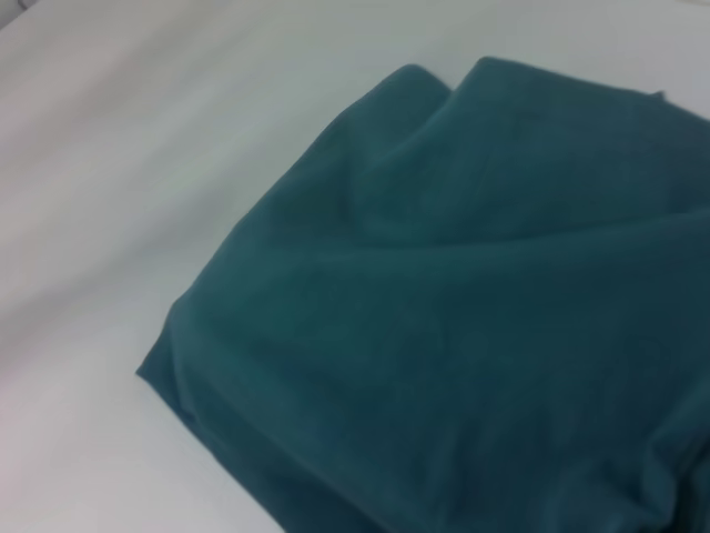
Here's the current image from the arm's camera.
**Find how much deeper the surface at x=229, y=26 is than the blue shirt at x=444, y=312 in this image.**
Approx. 26.1 cm.

**Find how much deeper the surface at x=69, y=463 is than the surface at x=643, y=261 in this image.**
Approx. 5.4 cm.

**Find how much deeper the surface at x=130, y=148 is than the surface at x=399, y=111 in this image.**
Approx. 9.9 cm.

**Is the surface at x=141, y=356 at less than 62 cm from the camera?**
Yes.

**Determine whether the surface at x=601, y=37 is located at a distance greater than 30 cm from the camera.**
Yes.

**Checking: how far is the surface at x=601, y=37 from the surface at x=130, y=148?**
Approx. 33.7 cm.

